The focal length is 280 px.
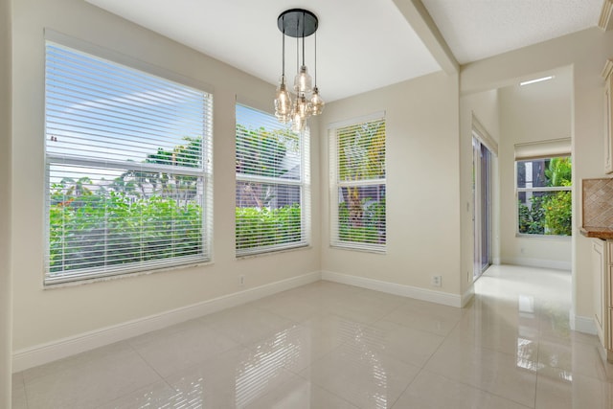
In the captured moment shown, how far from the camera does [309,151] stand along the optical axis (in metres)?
4.41

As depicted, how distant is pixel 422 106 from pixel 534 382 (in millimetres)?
2921

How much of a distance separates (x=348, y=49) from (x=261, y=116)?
4.45 feet

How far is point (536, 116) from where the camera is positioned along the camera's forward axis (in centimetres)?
529

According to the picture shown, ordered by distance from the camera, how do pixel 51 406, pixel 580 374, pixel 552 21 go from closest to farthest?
pixel 51 406 < pixel 580 374 < pixel 552 21

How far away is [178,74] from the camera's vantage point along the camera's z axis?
2842 mm

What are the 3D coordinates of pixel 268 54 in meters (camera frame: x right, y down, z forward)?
(-0.41, -1.62, 3.05)

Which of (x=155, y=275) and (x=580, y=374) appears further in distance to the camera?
(x=155, y=275)

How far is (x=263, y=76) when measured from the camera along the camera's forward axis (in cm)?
357

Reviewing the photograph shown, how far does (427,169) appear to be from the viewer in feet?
11.6

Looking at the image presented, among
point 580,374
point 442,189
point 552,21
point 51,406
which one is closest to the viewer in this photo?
point 51,406

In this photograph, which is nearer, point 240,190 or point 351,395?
point 351,395

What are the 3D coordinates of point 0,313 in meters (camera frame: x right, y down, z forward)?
(-0.94, 0.34, 0.87)

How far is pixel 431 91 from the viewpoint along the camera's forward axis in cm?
347

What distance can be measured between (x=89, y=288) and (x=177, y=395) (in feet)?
3.98

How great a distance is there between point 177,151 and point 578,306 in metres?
4.11

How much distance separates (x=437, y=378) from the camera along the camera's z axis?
190 cm

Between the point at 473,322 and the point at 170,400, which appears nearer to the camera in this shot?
the point at 170,400

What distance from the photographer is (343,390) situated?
5.87ft

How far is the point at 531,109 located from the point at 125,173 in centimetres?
666

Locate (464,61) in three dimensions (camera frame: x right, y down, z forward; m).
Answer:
(1.80, -1.63, 3.24)

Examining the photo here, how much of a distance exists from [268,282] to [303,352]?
1.56 m

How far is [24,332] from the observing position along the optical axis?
2016 millimetres
